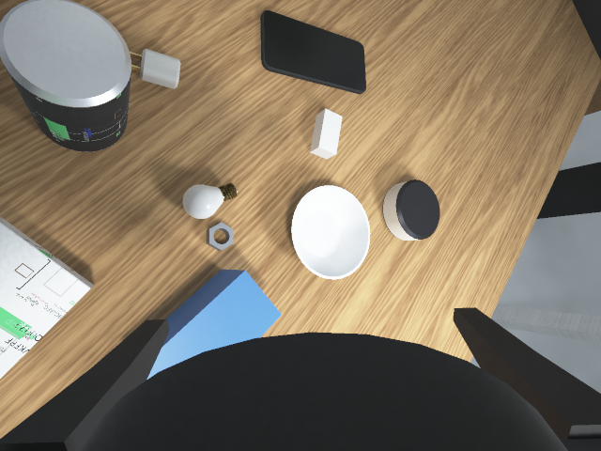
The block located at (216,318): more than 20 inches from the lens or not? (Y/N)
N

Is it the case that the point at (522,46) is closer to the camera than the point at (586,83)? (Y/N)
Y

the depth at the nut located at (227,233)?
The depth is 14.3 inches.

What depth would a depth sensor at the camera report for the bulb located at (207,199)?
Close to 13.0 inches.

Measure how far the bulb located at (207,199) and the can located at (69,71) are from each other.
It's about 5.7 inches.

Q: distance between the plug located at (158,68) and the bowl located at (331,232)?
Estimated: 10.3 inches.

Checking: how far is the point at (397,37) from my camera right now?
Depth: 21.1 inches.

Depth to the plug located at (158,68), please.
Close to 13.2 inches.

